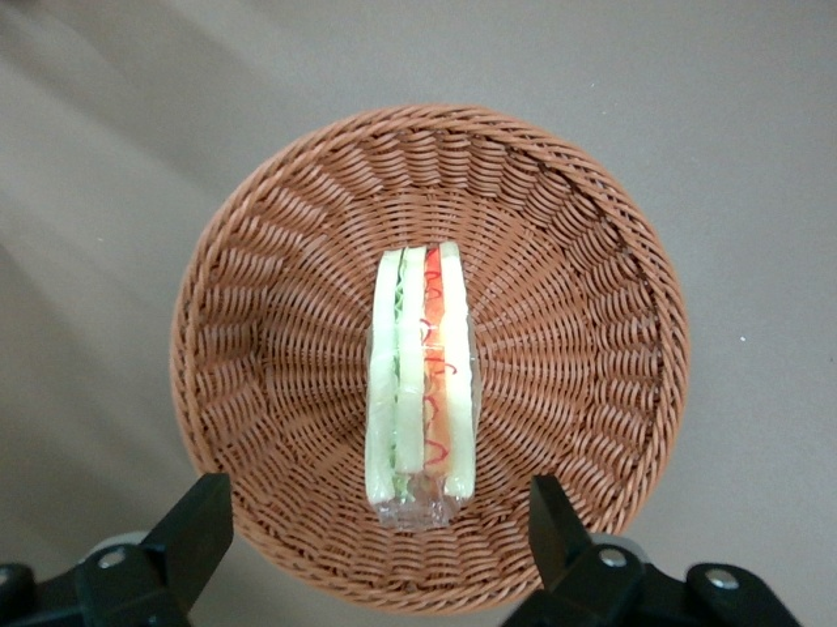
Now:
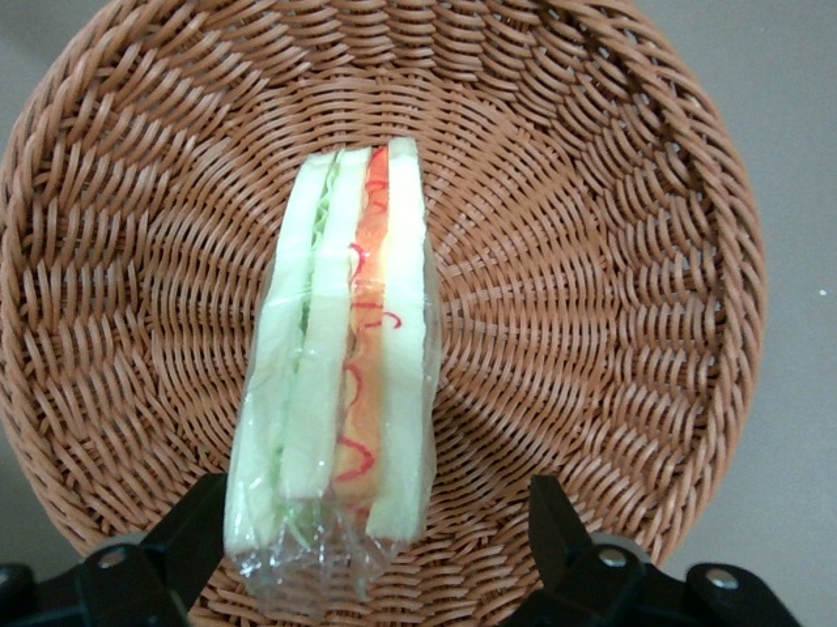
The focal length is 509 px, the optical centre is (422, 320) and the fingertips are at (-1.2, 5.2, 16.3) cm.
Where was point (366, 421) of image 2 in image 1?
[441, 430]
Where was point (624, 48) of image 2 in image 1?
[593, 193]
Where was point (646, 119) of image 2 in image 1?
[609, 233]
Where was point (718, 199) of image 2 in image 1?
[655, 287]
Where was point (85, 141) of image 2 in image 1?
[239, 246]
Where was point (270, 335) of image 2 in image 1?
[378, 379]
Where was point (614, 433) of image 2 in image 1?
[594, 439]
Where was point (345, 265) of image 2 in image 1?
[419, 333]
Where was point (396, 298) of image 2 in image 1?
[452, 355]
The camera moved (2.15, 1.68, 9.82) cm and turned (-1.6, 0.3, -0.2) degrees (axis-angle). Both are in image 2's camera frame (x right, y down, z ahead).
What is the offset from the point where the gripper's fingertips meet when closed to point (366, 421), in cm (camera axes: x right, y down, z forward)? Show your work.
Match in image 1: (441, 430)
Lens distortion: small
Without the rotation = (441, 430) rotated by (1.6, -0.3, 0.2) degrees = (438, 415)
Shift in x = 438 − 366 = 72 px
Pixels from centre = 438 − 422 = 16 px
Depth = (focal length × move right − pixels from centre × move ahead) ÷ shift = (509 × 2.15 − 16 × 9.82) ÷ 72 = (1094.35 − 157.12) ÷ 72 = 937.23 ÷ 72 = 13.0 cm
Right of the camera = (x − centre x) × depth ÷ focal length = (366 − 422) × 13.0 ÷ 509 = -1.4 cm
Down from the camera = (y − centre y) × depth ÷ focal length = (421 − 320) × 13.0 ÷ 509 = 2.6 cm
Offset = (right, down, depth) − fingertips = (-1.4, 2.6, 13.0) − (-1.2, 5.2, 16.3) = (-0.2, -2.6, -3.3) cm
Would closing now pinch that exact spot? no
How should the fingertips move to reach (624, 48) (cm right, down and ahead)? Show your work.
Match in image 1: (593, 193)
Lens distortion: small
Without the rotation = (593, 193) rotated by (1.6, -0.3, 0.2) degrees = (592, 179)
Shift in y = 179 − 48 = 131 px
Pixels from centre = 179 − 320 = -141 px
Depth = (focal length × move down − pixels from centre × move ahead) ÷ shift = (509 × 1.68 − (-141) × 9.82) ÷ 131 = (855.12 − (-1384.62)) ÷ 131 = 2239.74 ÷ 131 = 17.1 cm
Right of the camera = (x − centre x) × depth ÷ focal length = (624 − 422) × 17.1 ÷ 509 = 6.8 cm
Down from the camera = (y − centre y) × depth ÷ focal length = (48 − 320) × 17.1 ÷ 509 = -9.1 cm
Offset = (right, down, depth) − fingertips = (6.8, -9.1, 17.1) − (-1.2, 5.2, 16.3) = (8.0, -14.3, 0.8) cm
Would closing now pinch that exact spot? no
